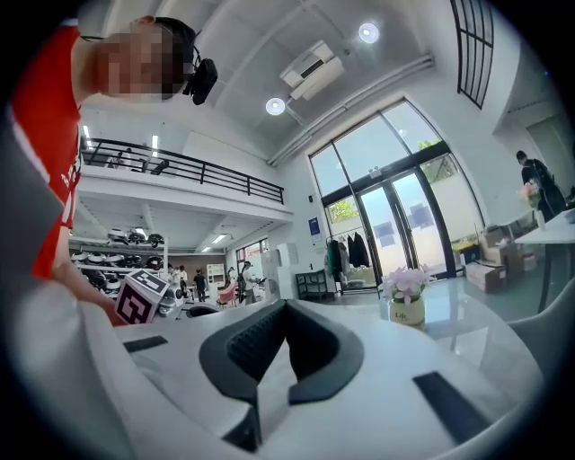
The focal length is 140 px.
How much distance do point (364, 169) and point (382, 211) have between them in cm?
114.0

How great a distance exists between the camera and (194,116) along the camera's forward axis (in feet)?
9.315

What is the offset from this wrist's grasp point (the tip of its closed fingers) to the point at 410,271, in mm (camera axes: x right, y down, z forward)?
(393, 83, 221)

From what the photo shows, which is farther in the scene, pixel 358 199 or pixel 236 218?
pixel 236 218

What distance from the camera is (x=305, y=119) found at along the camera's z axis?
143.57 inches

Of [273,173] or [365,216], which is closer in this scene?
[365,216]

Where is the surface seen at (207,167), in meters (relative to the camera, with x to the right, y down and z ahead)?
(-1.962, -1.501, 2.874)

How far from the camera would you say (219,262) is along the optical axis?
552.1 cm

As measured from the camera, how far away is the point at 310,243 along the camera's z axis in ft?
11.978

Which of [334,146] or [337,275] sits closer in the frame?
[337,275]

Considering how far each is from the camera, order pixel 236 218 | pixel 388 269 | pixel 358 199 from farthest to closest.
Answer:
pixel 236 218, pixel 358 199, pixel 388 269

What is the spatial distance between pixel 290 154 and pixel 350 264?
385.3 centimetres

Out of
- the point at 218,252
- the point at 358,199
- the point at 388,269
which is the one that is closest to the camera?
the point at 388,269

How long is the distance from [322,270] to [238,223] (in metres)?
2.936

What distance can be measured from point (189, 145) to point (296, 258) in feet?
14.239

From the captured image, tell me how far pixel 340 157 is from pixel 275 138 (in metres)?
2.587

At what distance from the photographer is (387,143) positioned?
249.1cm

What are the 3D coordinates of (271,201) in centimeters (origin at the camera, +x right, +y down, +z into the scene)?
(-44.0, -77.3, 381.3)

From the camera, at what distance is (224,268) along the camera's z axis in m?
5.583

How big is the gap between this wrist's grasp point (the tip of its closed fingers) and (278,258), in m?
4.055

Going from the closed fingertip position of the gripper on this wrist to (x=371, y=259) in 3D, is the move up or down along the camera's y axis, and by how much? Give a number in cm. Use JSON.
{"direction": "down", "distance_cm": 62.6}

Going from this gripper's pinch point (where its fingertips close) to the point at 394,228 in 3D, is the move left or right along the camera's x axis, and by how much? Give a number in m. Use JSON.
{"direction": "right", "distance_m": 2.335}

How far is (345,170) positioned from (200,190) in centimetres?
353.4

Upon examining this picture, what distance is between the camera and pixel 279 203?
13.994 feet

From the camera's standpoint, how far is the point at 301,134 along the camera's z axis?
3579mm

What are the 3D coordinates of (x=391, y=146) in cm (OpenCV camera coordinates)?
(245.8, -193.3, 243.5)

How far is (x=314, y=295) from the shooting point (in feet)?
10.131
